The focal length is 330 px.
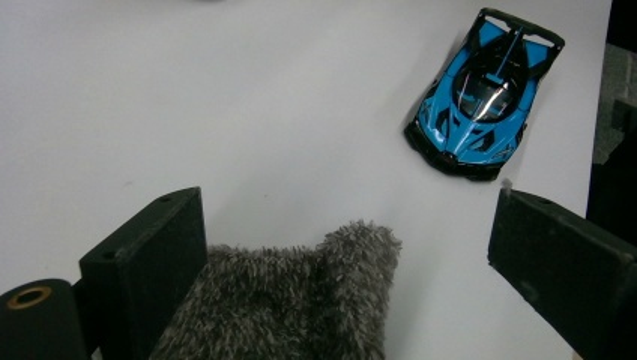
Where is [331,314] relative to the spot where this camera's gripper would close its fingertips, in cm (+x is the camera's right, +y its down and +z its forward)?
(-0.5, 4.2, 0.6)

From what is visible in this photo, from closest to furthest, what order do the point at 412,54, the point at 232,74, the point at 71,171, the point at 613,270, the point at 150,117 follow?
the point at 613,270 → the point at 71,171 → the point at 150,117 → the point at 232,74 → the point at 412,54

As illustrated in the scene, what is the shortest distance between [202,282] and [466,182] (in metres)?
0.17

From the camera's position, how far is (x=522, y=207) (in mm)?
84

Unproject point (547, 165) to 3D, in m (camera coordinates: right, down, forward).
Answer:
(0.160, -0.010, 0.226)

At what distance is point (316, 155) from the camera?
21.4 centimetres

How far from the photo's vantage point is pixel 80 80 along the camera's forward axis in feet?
0.76

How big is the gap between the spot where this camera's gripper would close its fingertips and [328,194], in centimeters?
8.7

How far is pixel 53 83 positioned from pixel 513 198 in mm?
286

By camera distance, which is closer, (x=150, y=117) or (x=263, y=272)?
(x=263, y=272)

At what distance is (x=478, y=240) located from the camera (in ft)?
0.63

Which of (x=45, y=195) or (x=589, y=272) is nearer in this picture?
(x=589, y=272)

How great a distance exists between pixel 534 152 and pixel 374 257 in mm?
177

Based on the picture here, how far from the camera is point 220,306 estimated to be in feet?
0.42

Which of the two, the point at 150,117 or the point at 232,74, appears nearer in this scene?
the point at 150,117

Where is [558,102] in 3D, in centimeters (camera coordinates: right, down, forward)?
(19.2, -6.2, 26.0)

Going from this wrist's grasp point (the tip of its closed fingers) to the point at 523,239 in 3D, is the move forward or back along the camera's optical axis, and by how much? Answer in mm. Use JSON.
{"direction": "back", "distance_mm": 30}

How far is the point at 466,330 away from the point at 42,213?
23.8 cm

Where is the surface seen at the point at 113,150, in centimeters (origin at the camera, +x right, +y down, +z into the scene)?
(-12.9, -1.9, 20.3)

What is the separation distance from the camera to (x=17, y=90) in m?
0.22

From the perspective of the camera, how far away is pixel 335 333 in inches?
4.44

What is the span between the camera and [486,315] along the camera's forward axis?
172 millimetres

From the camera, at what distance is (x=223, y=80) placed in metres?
0.24

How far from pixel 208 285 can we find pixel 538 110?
0.27 meters

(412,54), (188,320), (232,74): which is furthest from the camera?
(412,54)

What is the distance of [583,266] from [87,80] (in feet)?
0.95

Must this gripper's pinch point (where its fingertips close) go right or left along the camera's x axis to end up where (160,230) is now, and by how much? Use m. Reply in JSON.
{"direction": "left", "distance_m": 0.044}
